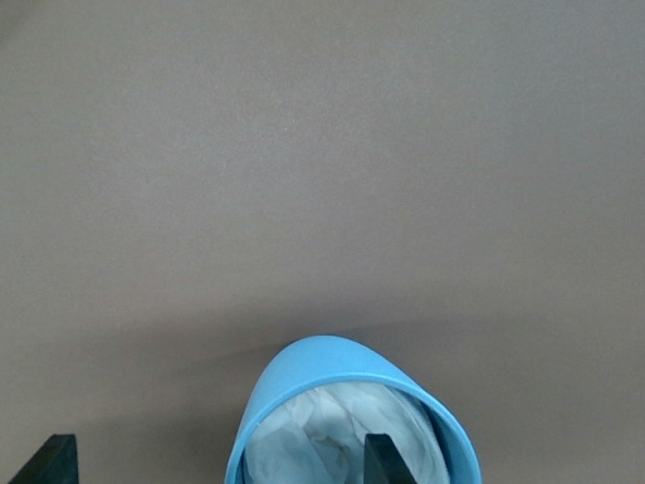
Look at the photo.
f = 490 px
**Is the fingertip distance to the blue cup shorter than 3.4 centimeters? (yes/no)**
no

